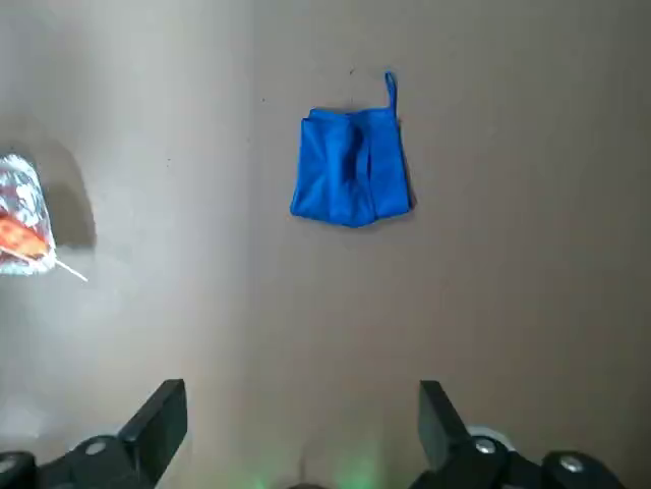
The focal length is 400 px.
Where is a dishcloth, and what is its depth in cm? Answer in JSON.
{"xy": [351, 167], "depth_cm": 52.9}
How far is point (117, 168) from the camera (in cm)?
54.5
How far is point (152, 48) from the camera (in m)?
0.508
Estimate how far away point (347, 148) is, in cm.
51.4
